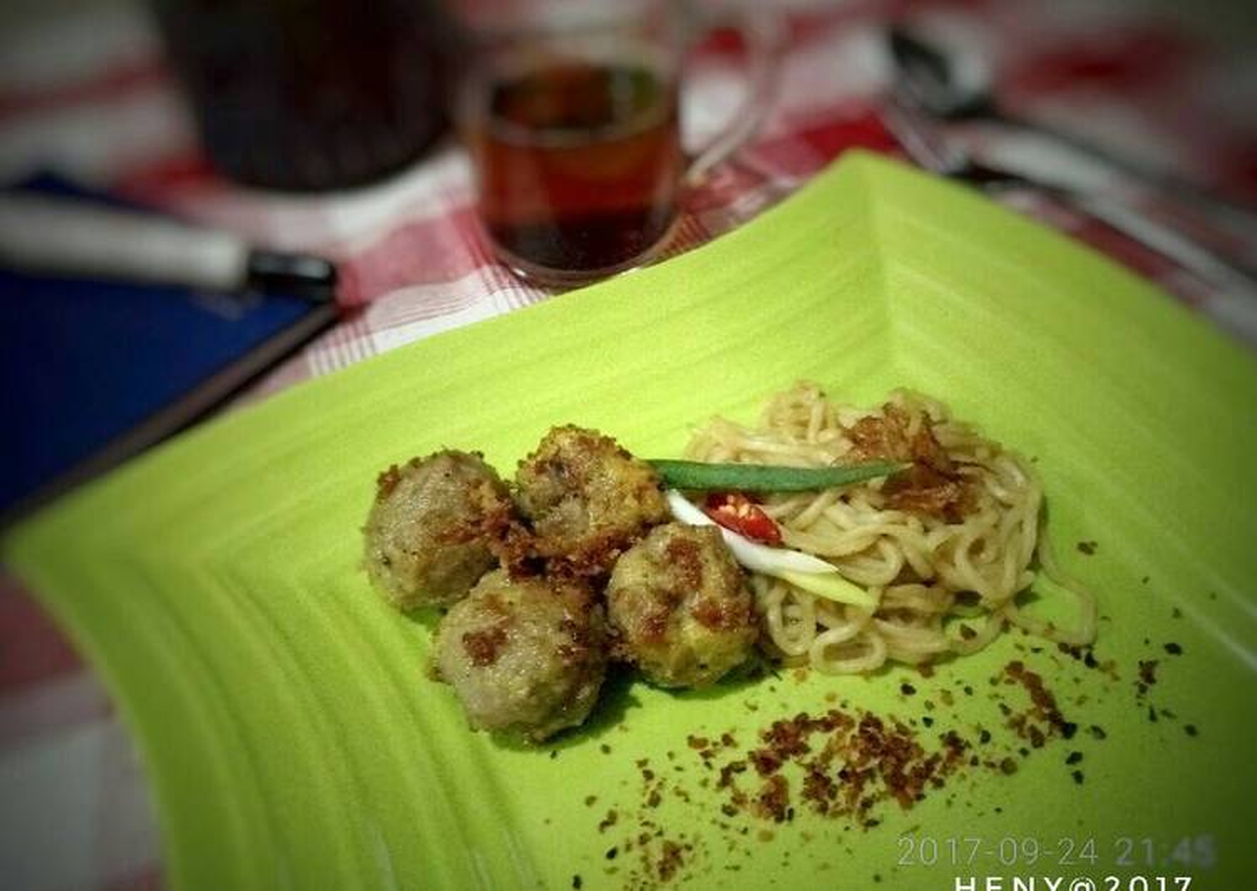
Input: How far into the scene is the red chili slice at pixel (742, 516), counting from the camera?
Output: I'd say 37.7 cm.
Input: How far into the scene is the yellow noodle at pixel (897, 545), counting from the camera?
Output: I'd say 38.0 cm.
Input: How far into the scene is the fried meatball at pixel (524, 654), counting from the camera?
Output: I'd say 33.7 cm.
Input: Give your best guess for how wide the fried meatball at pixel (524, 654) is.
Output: Probably around 3.6 cm.
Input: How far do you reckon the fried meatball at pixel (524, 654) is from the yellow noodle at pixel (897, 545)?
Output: The distance is about 9.7 cm.
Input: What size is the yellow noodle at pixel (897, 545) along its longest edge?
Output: I'd put the yellow noodle at pixel (897, 545) at 10.4 cm.
